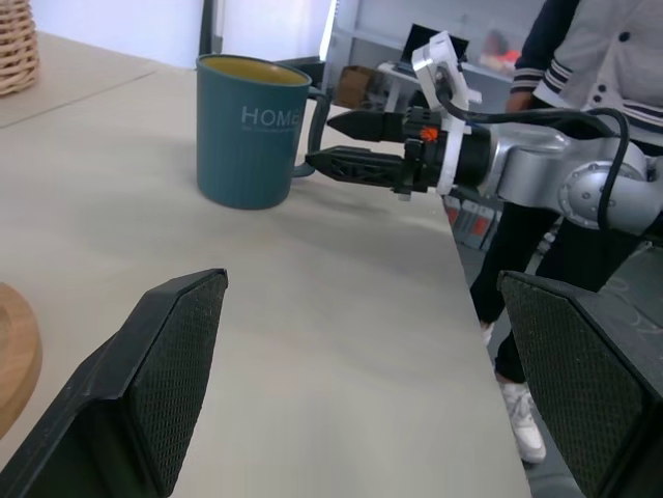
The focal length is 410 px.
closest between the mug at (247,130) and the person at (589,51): mug
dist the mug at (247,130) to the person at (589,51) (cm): 79
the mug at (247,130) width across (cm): 7
